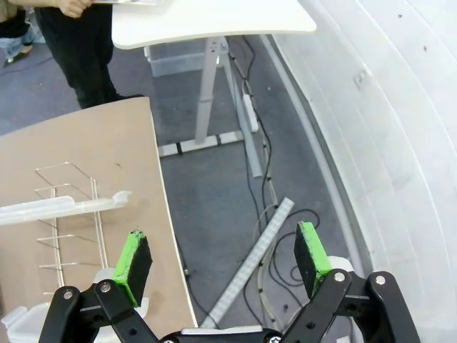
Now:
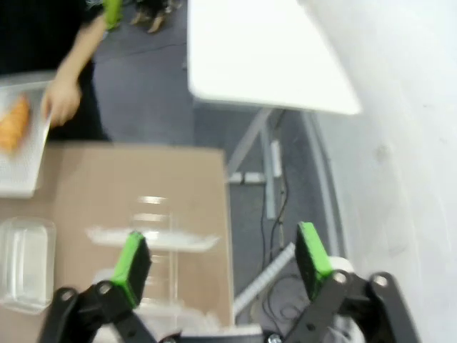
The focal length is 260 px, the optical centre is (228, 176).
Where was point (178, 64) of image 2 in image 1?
hidden
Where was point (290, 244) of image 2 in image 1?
[285, 200]
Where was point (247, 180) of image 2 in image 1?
[223, 141]
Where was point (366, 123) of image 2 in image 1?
[337, 52]
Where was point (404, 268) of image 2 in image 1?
[414, 200]
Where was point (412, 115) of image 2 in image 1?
[383, 30]
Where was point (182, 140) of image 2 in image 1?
hidden
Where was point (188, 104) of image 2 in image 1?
[147, 80]
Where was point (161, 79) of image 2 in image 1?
[115, 63]
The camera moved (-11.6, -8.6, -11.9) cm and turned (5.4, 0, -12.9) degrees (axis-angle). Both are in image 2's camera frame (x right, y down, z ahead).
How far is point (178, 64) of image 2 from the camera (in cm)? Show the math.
Match in image 1: hidden, so can't triangulate
Depth by eye ≈ 187.9 cm
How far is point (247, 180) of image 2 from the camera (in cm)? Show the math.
Match in image 1: (223, 141)
Lens distortion: small
With the camera's turn undone = (223, 141) rotated by (-5.4, 0, 12.9) degrees = (228, 165)
Shift in x = 228 - 247 = -19 px
Pixels from centre = 228 - 228 = 0 px
Depth = (focal length × move right - pixels from centre × move ahead) / shift = (260 × (-11.6) - 0 × (-11.9)) / (-19) = (-3016 - 0) / (-19) = -3016 / (-19) = 158.7 cm
